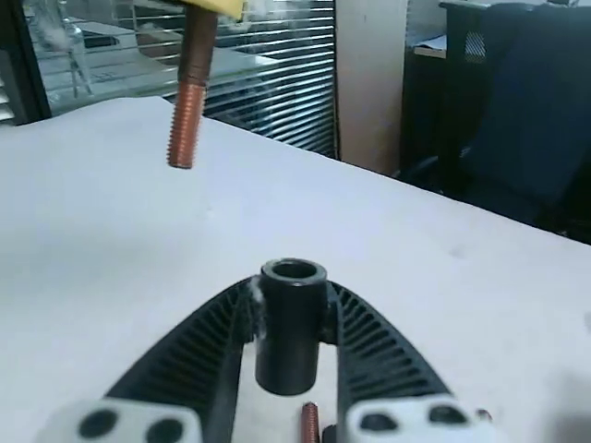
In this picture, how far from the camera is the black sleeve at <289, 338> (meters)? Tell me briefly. The distance from the camera to the black sleeve at <289, 338> is 0.120 m.
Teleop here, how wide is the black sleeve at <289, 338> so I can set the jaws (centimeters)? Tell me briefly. The real width of the black sleeve at <289, 338> is roughly 2.0 cm.
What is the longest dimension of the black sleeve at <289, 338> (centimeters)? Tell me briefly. From one end to the other, the black sleeve at <289, 338> is roughly 4.1 cm.
